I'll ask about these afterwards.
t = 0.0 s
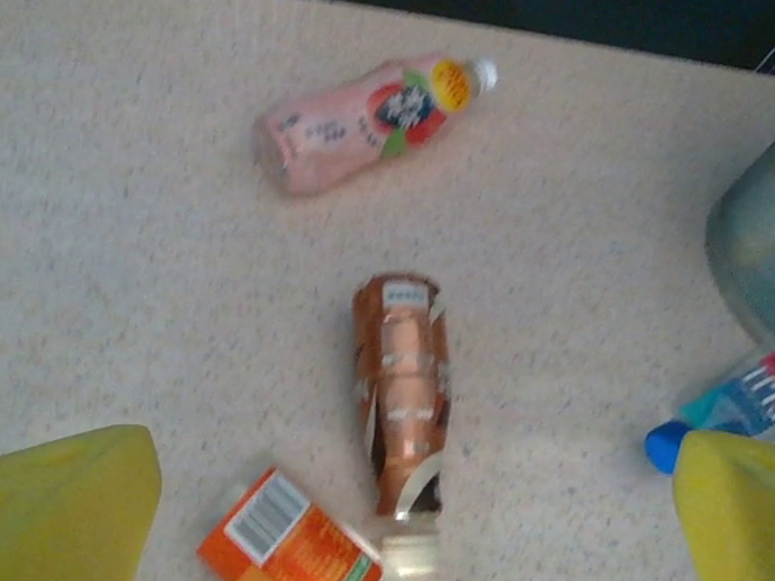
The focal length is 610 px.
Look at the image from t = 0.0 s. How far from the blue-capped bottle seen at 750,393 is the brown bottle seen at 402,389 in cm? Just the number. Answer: 23.3
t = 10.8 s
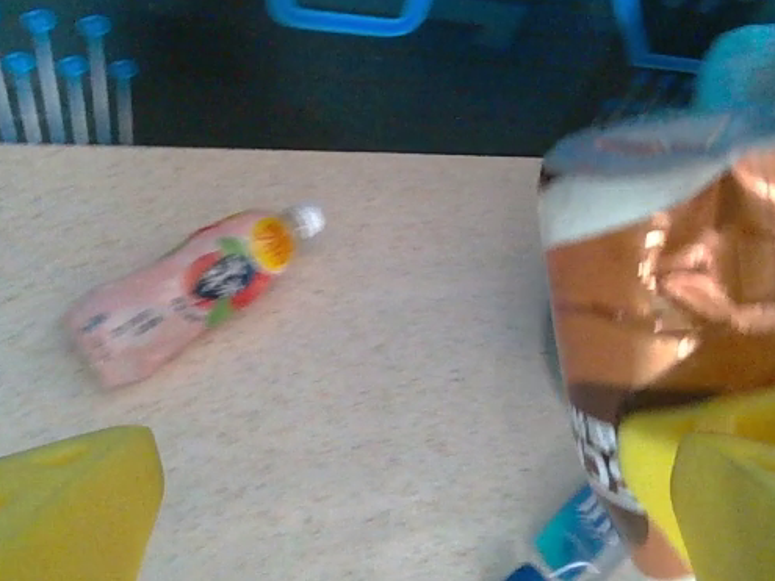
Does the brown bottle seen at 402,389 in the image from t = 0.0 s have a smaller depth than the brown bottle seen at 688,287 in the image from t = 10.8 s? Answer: nope
